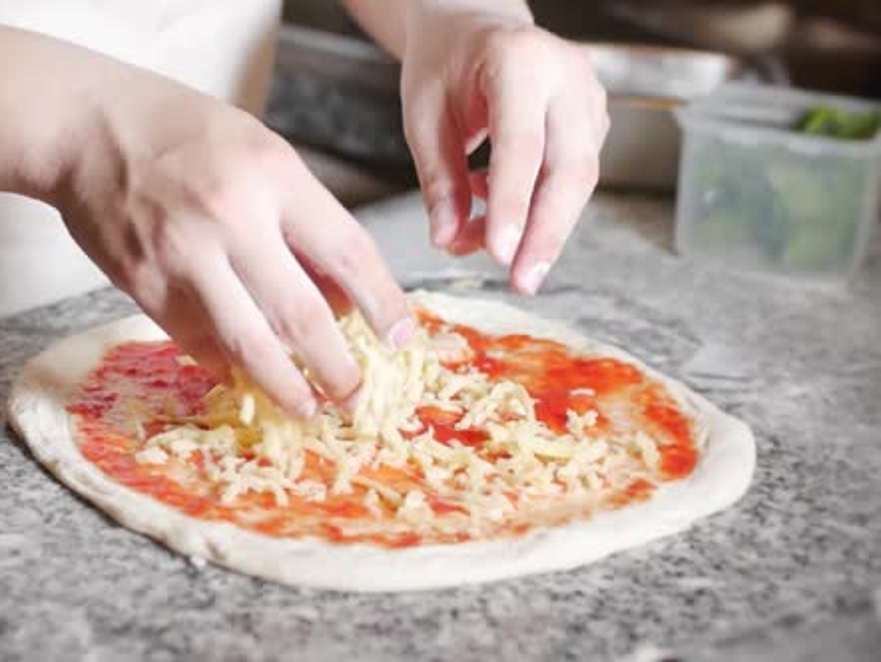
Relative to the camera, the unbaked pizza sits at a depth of 88 centimeters.
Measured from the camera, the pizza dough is 80 centimeters away.
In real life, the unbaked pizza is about 31 centimeters long.
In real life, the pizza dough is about 28 centimeters long.
